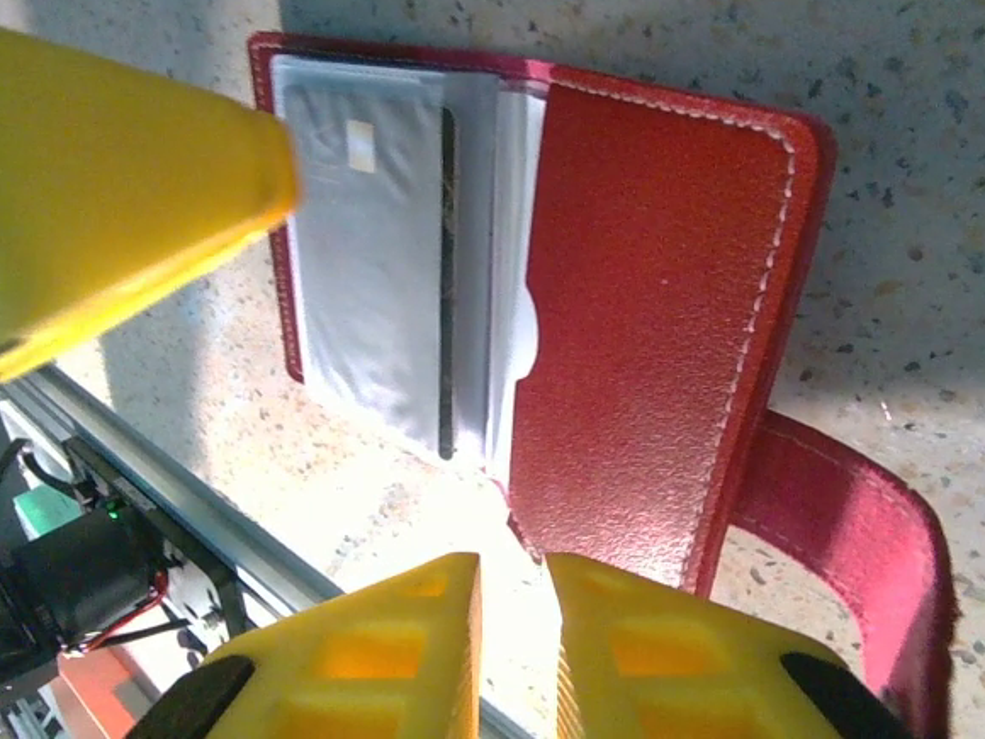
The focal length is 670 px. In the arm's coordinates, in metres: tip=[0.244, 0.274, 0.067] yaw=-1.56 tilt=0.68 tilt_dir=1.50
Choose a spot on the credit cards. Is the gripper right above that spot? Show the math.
Credit cards: at (372, 264)
Going straight down, the gripper lands at: (650, 456)
Offset right in the image ≈ -0.079 m
Offset up in the image ≈ 0.022 m
Image right, in the arm's axes = (cos(yaw), sin(yaw)) = (cos(-1.56), sin(-1.56)) = (0.011, -1.000)
Image up, in the arm's axes = (-sin(yaw), cos(yaw)) = (1.000, 0.011)
Move = offset right * image right + offset up * image up = -0.079 * (0.011, -1.000) + 0.022 * (1.000, 0.011) = (0.021, 0.079) m
Goal = tip + move = (0.244, 0.274) + (0.021, 0.079) = (0.265, 0.353) m
Distance to move = sqrt(0.021^2 + 0.079^2) = 0.082 m
Lined up (within 0.02 m)? 0.082 >= 0.02, so no
